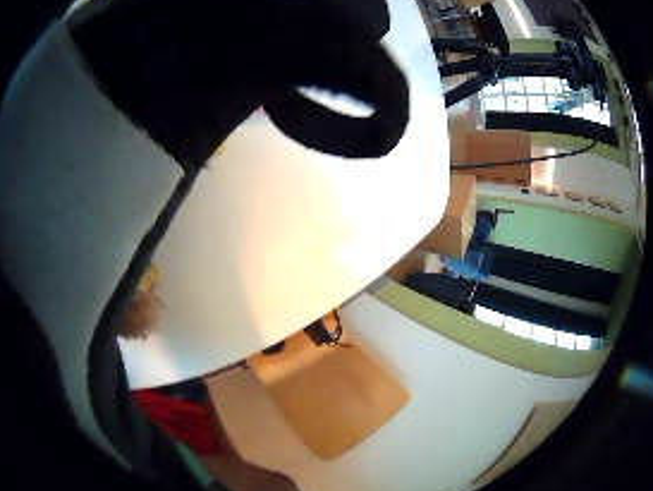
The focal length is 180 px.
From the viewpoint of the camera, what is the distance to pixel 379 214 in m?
0.151

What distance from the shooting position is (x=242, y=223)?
0.273ft

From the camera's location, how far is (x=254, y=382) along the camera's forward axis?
0.534 m

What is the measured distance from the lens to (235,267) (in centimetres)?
8.9

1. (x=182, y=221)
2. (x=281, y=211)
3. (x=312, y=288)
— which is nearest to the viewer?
(x=182, y=221)

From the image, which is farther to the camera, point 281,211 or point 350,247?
point 350,247

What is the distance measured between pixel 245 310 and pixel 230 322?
0.013 meters

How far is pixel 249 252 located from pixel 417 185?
0.602ft

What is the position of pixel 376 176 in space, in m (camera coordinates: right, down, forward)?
(0.040, -0.054, 0.133)

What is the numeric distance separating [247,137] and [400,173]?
5.40 inches

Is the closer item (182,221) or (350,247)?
(182,221)

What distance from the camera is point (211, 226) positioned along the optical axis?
7.4 cm

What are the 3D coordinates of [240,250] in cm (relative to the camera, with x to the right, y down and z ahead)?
(-4.4, 0.3, 8.7)

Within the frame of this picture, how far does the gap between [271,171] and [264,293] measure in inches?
2.88

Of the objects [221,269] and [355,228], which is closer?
[221,269]

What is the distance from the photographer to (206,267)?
0.081m

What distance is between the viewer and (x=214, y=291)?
0.087 metres

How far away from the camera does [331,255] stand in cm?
13.3

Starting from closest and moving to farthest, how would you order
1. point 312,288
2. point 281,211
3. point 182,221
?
point 182,221 → point 281,211 → point 312,288

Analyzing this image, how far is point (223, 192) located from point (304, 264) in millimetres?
69

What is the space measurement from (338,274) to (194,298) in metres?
0.104

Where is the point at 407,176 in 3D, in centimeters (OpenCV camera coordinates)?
(8.2, -6.7, 16.4)

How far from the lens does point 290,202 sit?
9.6cm
